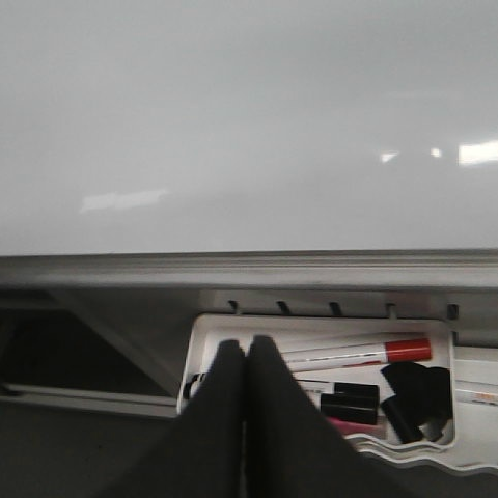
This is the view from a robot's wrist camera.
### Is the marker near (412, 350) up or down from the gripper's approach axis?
down

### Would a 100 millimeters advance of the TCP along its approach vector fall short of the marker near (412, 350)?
yep

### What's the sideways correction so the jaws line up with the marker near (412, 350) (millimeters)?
right: 116

